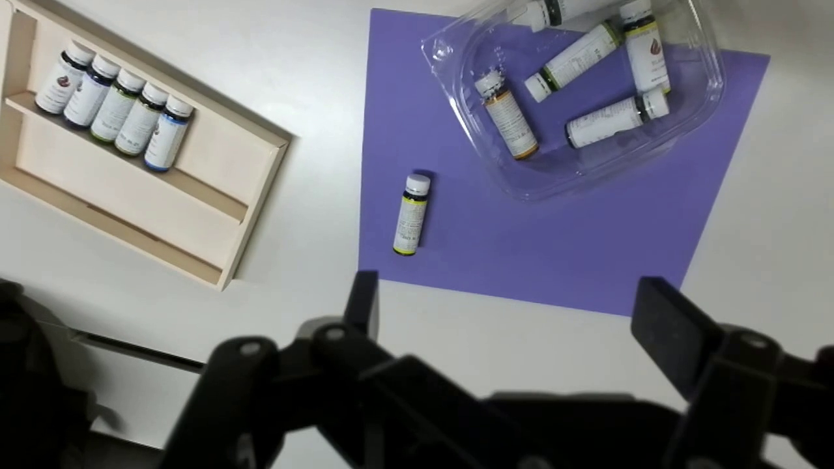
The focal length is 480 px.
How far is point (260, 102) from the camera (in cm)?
44.8
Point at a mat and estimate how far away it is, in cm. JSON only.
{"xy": [521, 247], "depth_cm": 47.9}
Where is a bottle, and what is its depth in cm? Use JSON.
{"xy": [410, 222], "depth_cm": 45.4}
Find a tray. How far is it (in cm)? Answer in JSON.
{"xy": [124, 185], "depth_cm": 49.6}
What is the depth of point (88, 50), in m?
0.427
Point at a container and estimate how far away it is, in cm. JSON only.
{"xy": [570, 170], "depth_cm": 44.0}
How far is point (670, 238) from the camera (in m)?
0.460
